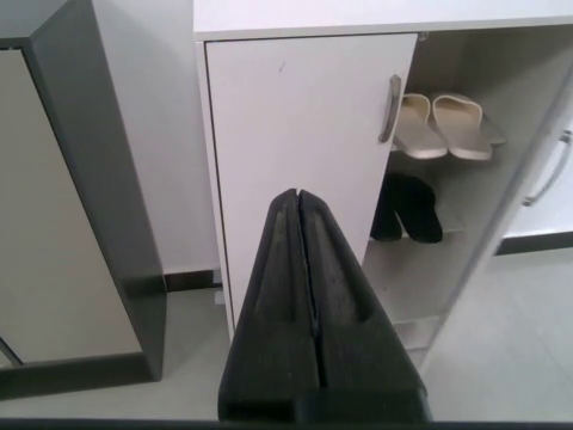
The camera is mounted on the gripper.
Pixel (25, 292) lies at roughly 0.651m from the camera.
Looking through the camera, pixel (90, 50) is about 0.613m away.
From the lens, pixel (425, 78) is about 0.835m away.
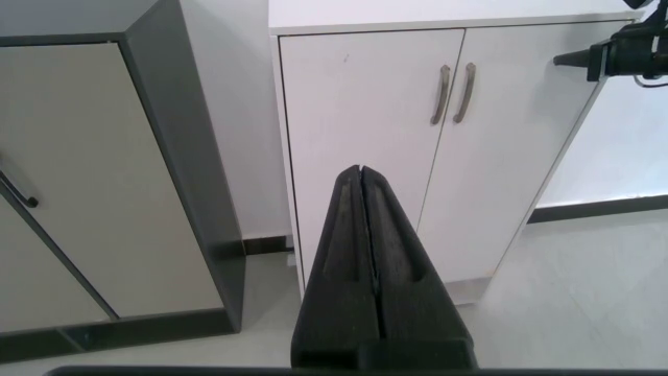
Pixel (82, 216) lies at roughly 0.594m from the camera.
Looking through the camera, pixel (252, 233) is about 1.092m away.
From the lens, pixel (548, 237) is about 1.197m away.
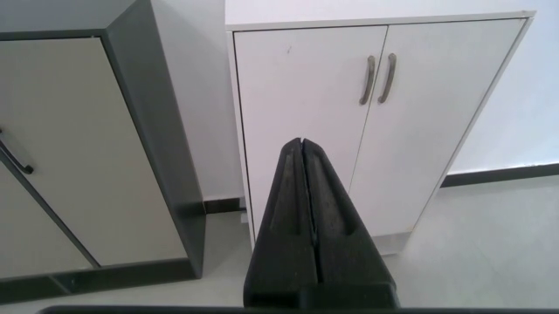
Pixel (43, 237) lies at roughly 0.699m from the camera.
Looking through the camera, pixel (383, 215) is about 0.894m away.
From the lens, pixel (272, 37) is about 0.469m away.
